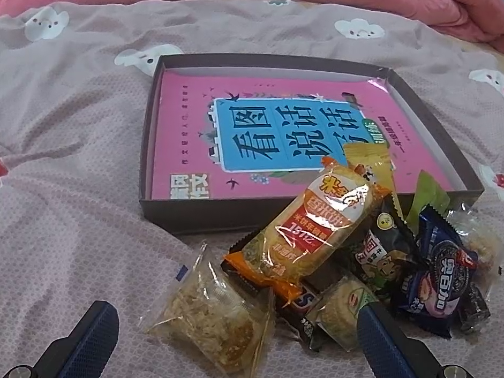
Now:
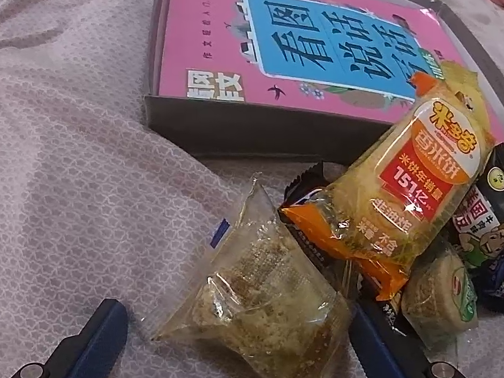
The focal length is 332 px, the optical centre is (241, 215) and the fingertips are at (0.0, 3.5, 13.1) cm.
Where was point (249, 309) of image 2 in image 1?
[194, 311]
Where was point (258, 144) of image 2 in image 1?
[215, 222]
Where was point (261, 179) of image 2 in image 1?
[215, 243]
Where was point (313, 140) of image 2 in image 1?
[250, 214]
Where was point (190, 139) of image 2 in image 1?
[172, 223]
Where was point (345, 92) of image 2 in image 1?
[286, 174]
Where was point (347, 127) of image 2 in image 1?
[280, 203]
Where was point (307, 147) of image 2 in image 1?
[250, 220]
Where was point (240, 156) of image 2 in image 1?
[205, 231]
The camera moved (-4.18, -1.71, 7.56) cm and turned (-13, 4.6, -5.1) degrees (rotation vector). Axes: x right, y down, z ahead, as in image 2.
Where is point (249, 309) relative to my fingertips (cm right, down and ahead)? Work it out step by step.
Match in image 1: (194, 311)
Lens distortion: small
Corrected for the turn = (194, 311) rotated by (13, -4.6, 5.1) degrees = (164, 228)
Disparity in x = 164 − 249 = -85 px
Pixels from centre = 164 − 241 = -77 px
Depth = (focal length × move right − pixels from centre × move ahead) / disparity = (332 × (-4.18) − (-77) × 7.56) / (-85) = (-1387.76 − (-582.12)) / (-85) = -805.64 / (-85) = 9.5 cm
Right of the camera = (x − centre x) × depth / focal length = (249 − 241) × 9.5 / 332 = 0.2 cm
Down from the camera = (y − centre y) × depth / focal length = (309 − 215) × 9.5 / 332 = 2.7 cm
From the fingertips = (right, down, depth) − fingertips = (0.2, 2.7, 9.5) − (0.0, 3.5, 13.1) = (0.2, -0.8, -3.6) cm
Between the fingers? maybe
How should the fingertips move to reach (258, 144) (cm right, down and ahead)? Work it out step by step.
Match in image 1: (215, 222)
Lens distortion: small
Corrected for the turn = (215, 222) rotated by (13, -4.6, 5.1) degrees = (190, 142)
Disparity in x = 190 − 258 = -68 px
Pixels from centre = 190 − 241 = -51 px
Depth = (focal length × move right − pixels from centre × move ahead) / disparity = (332 × (-4.18) − (-51) × 7.56) / (-68) = (-1387.76 − (-385.56)) / (-68) = -1002.2 / (-68) = 14.7 cm
Right of the camera = (x − centre x) × depth / focal length = (258 − 241) × 14.7 / 332 = 0.8 cm
Down from the camera = (y − centre y) × depth / focal length = (144 − 215) × 14.7 / 332 = -3.1 cm
From the fingertips = (right, down, depth) − fingertips = (0.8, -3.1, 14.7) − (0.0, 3.5, 13.1) = (0.8, -6.6, 1.6) cm
Between the fingers? no
